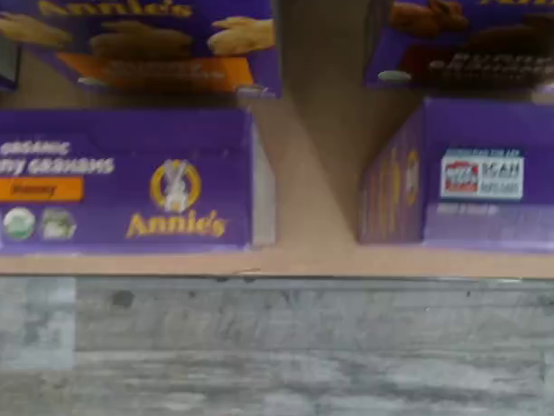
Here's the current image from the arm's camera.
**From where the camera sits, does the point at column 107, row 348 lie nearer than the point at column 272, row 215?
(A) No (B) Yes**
A

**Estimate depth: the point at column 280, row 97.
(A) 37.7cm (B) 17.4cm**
A

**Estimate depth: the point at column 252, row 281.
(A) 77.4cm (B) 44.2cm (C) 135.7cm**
B

